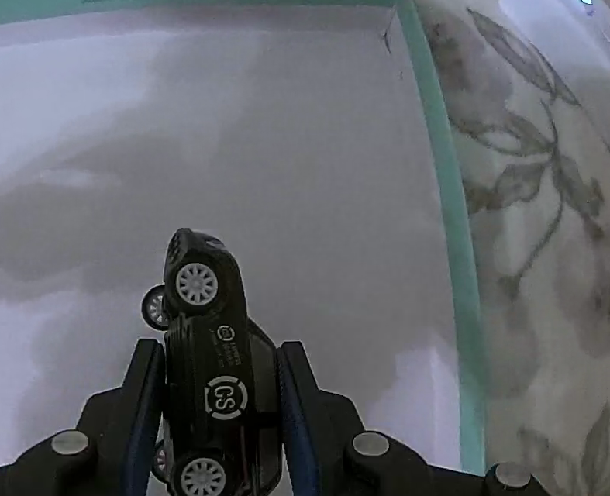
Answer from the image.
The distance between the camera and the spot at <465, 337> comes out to 14.1 centimeters.
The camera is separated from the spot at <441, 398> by 15.3 centimeters.
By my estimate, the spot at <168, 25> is 17.3 centimeters from the camera.
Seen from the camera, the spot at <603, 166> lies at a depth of 19.9 centimeters.
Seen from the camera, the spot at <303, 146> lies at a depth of 17.2 centimeters.
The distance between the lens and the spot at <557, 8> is 18.8 centimeters.
